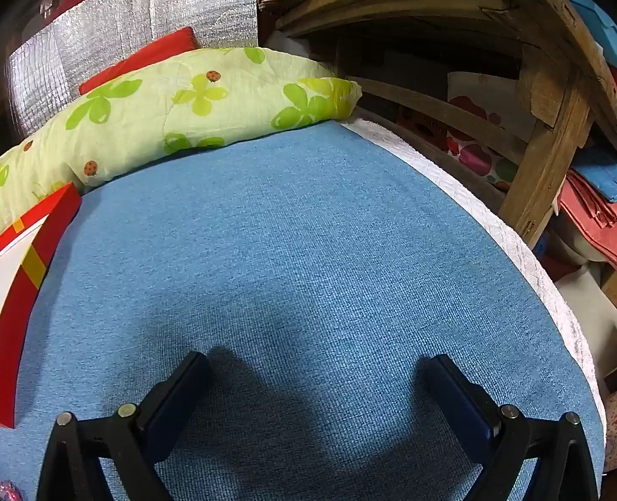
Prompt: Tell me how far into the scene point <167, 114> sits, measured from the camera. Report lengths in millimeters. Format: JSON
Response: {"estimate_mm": 218}

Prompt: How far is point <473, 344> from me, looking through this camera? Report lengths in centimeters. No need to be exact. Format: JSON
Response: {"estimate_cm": 10}

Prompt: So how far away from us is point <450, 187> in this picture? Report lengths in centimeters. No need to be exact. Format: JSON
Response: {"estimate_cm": 20}

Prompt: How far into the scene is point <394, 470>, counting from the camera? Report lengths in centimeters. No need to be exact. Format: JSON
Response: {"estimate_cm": 7}

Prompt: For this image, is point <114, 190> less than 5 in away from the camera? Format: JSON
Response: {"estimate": false}

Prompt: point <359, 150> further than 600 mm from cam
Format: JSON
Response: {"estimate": false}

